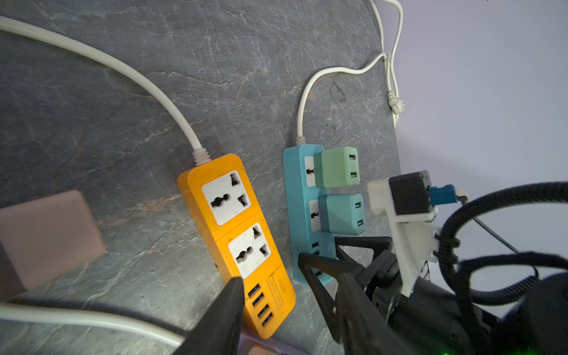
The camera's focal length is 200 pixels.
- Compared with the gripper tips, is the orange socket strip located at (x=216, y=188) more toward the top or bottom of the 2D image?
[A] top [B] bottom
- A
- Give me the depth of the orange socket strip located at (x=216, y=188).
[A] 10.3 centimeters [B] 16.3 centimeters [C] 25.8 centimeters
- B
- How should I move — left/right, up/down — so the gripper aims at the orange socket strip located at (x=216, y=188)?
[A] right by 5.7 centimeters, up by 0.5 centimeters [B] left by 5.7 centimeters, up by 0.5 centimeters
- B
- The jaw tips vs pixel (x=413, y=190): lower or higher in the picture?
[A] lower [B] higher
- A
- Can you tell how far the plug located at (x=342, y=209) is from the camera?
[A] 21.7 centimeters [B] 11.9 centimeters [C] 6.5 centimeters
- A
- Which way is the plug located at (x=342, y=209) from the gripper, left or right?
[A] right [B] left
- A
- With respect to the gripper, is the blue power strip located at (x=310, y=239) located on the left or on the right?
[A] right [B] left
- A
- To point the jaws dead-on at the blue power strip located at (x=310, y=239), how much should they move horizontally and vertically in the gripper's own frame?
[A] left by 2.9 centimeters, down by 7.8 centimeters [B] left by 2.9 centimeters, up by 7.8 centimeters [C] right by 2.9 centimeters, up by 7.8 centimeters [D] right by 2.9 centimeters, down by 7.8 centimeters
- D
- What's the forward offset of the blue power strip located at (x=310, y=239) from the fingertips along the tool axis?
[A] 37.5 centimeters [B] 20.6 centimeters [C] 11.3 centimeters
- C
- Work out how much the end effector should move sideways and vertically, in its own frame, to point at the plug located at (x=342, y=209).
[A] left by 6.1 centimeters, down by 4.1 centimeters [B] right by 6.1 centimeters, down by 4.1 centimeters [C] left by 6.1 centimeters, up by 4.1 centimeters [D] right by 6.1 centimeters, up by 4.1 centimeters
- B
